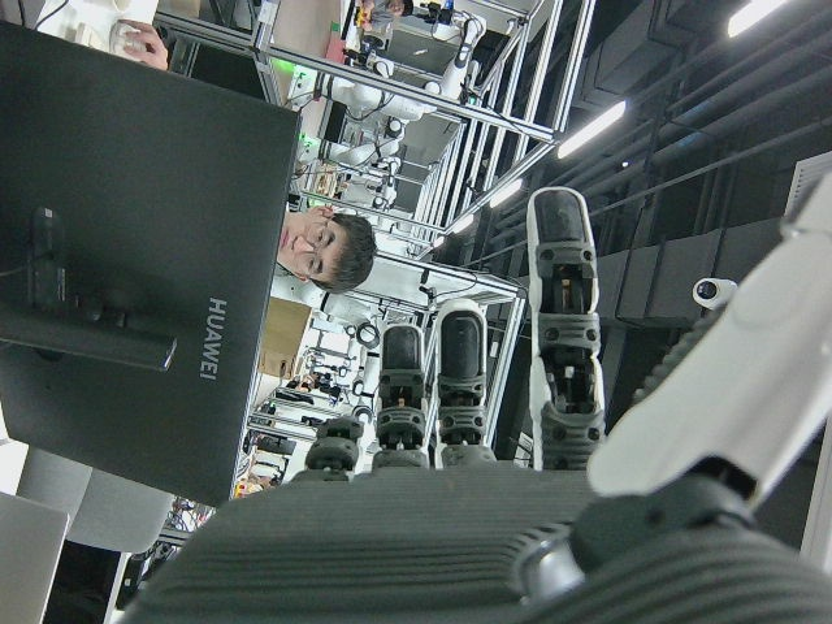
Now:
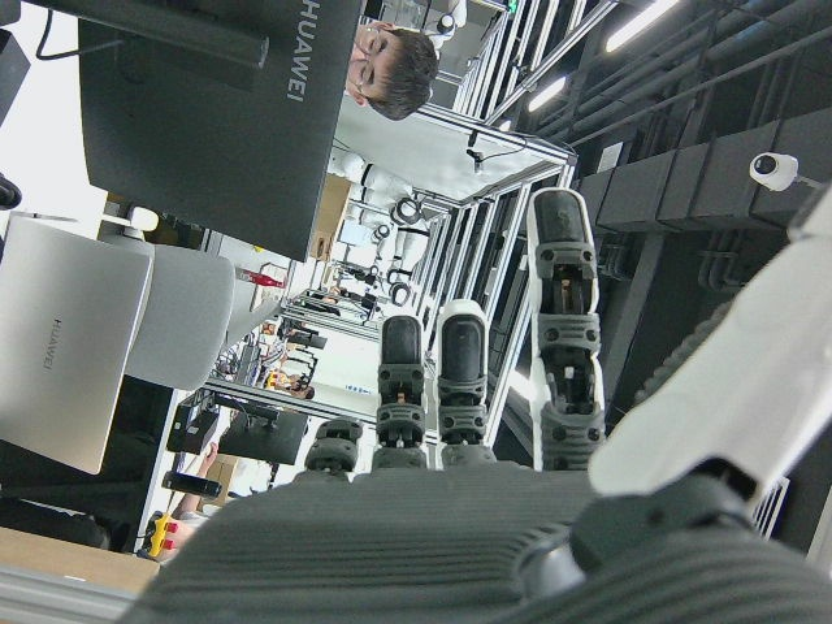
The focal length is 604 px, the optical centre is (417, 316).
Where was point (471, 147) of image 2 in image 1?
[423, 284]
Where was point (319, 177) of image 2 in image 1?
[237, 441]
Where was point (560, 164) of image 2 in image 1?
[511, 296]
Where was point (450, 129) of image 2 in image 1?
[404, 266]
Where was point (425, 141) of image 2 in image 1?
[381, 271]
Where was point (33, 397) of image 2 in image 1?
out of view
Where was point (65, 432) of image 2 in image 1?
out of view
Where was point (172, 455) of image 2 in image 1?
[122, 612]
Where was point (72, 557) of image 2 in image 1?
out of view
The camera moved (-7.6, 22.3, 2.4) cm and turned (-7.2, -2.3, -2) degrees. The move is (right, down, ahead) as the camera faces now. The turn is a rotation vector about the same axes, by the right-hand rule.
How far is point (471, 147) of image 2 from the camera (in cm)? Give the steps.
Match in image 1: (423, 284)
Lens distortion: small
With the camera's turn undone = (423, 284) rotated by (7.2, 2.3, 2) degrees = (450, 208)
Parallax in y = 208 - 147 = 61 px
Pixels from centre = 208 - 316 = -108 px
Depth = (focal length * move down - pixels from centre * move ahead) / parallax = (604 * 22.3 - (-108) * 2.4) / 61 = (13469.2 - (-259.2)) / 61 = 13728.4 / 61 = 225.1 cm
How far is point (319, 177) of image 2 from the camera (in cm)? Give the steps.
Match in image 1: (237, 441)
Lens distortion: small
With the camera's turn undone = (237, 441) rotated by (7.2, 2.3, 2) degrees = (263, 357)
Parallax in y = 357 - 177 = 180 px
Pixels from centre = 357 - 316 = 41 px
Depth = (focal length * move down - pixels from centre * move ahead) / parallax = (604 * 22.3 - 41 * 2.4) / 180 = (13469.2 - 98.4) / 180 = 13370.8 / 180 = 74.3 cm
